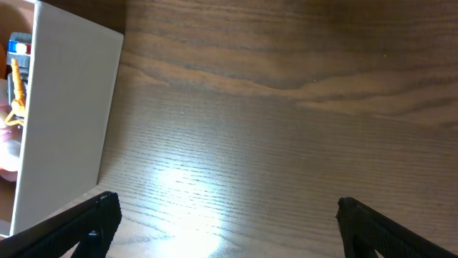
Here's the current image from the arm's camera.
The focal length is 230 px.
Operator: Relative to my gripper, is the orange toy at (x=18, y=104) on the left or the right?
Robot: left
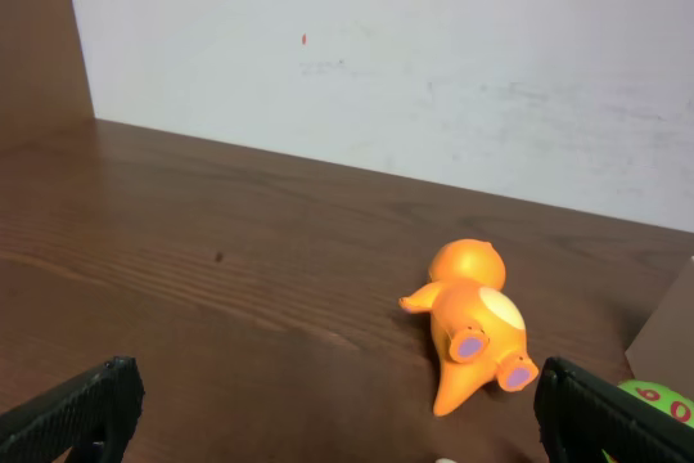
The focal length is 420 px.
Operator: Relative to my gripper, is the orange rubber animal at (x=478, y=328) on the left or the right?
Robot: right
